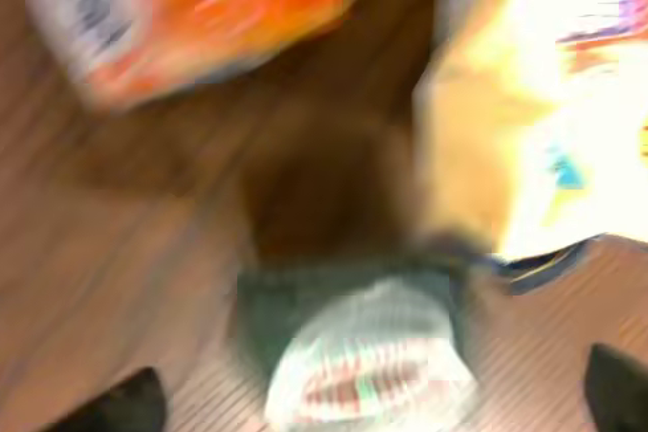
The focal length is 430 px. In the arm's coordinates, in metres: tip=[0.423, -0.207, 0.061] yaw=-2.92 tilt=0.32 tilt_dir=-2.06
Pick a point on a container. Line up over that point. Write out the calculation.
Container: at (365, 370)
Spot straight below the gripper: (338, 336)
Error right in the picture ≈ 0.008 m
Error up in the picture ≈ -0.010 m
Picture right, in the arm's axes = (cos(yaw), sin(yaw)) = (cos(-2.92), sin(-2.92)) = (-0.976, -0.220)
Picture up, in the arm's axes = (-sin(yaw), cos(yaw)) = (0.220, -0.976)
Move = error right × picture right + error up × picture up = 0.008 × (-0.976, -0.220) + (-0.010) × (0.220, -0.976) = (-0.010, 0.008) m
New position = tip + move = (0.423, -0.207) + (-0.010, 0.008) = (0.413, -0.199) m
Length of the move = √((-0.010)² + 0.008²) = 0.013 m
Already lined up (within 0.02 m)? 0.013 < 0.02, so yes
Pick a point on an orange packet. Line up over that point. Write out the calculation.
Orange packet: at (192, 37)
Spot straight below the gripper: (338, 336)
Error right in the picture ≈ -0.036 m
Error up in the picture ≈ 0.082 m
Picture right, in the arm's axes = (cos(yaw), sin(yaw)) = (cos(-2.92), sin(-2.92)) = (-0.976, -0.220)
Picture up, in the arm's axes = (-sin(yaw), cos(yaw)) = (0.220, -0.976)
Move = error right × picture right + error up × picture up = -0.036 × (-0.976, -0.220) + 0.082 × (0.220, -0.976) = (0.053, -0.072) m
New position = tip + move = (0.423, -0.207) + (0.053, -0.072) = (0.476, -0.279) m
Length of the move = √(0.053² + (-0.072)²) = 0.089 m
Already lined up (within 0.02 m)? 0.089 ≥ 0.02, so no
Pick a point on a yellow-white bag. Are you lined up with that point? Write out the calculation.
Yellow-white bag: at (577, 118)
Spot straight below the gripper: (338, 336)
Error right in the picture ≈ 0.067 m
Error up in the picture ≈ 0.062 m
Picture right, in the arm's axes = (cos(yaw), sin(yaw)) = (cos(-2.92), sin(-2.92)) = (-0.976, -0.220)
Picture up, in the arm's axes = (-sin(yaw), cos(yaw)) = (0.220, -0.976)
Move = error right × picture right + error up × picture up = 0.067 × (-0.976, -0.220) + 0.062 × (0.220, -0.976) = (-0.052, -0.075) m
New position = tip + move = (0.423, -0.207) + (-0.052, -0.075) = (0.371, -0.282) m
Length of the move = √((-0.052)² + (-0.075)²) = 0.091 m
Lined up (within 0.02 m)? 0.091 ≥ 0.02, so no
